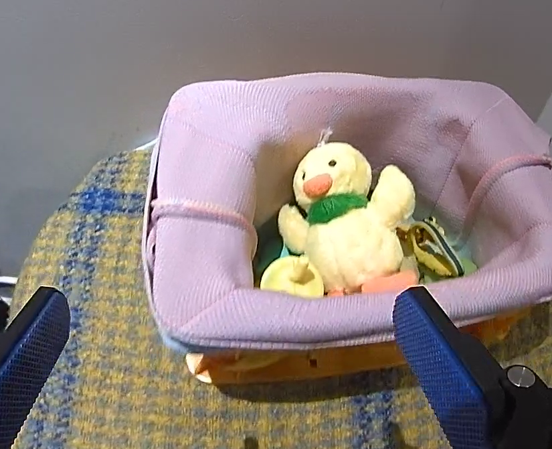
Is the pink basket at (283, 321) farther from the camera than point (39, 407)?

No

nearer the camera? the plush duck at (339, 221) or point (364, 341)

Point (364, 341)

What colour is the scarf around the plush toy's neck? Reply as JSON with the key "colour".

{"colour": "green"}

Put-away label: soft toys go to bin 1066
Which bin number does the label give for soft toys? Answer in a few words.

Bin 1066

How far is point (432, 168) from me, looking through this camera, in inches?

~13.4 inches

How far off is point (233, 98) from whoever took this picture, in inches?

~11.3 inches

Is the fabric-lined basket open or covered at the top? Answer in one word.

Open

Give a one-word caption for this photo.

Toys

